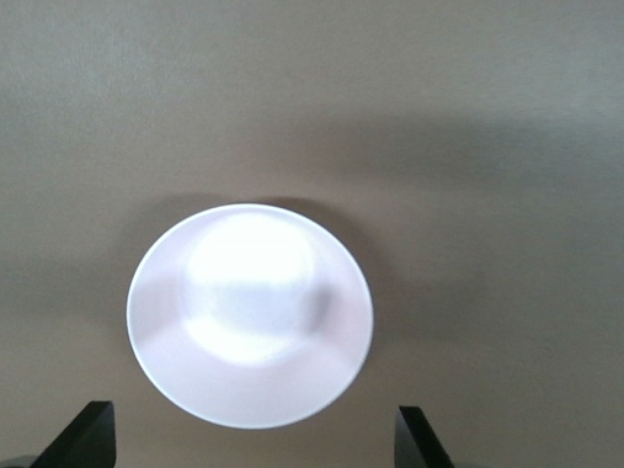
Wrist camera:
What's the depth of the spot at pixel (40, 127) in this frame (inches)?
9.6 inches

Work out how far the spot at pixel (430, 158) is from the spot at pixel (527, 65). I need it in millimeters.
65 millimeters

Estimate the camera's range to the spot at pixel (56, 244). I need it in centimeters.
25.9 centimeters

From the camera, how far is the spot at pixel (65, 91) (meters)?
0.240 meters

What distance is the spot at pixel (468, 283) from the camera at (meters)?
0.277 meters

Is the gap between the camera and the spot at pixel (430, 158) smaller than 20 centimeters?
no

